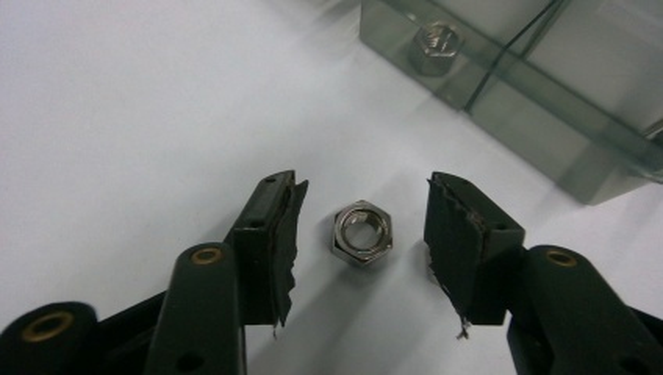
the steel hex nut aperture needed: 2.1 centimetres
depth at the steel hex nut: 13.0 centimetres
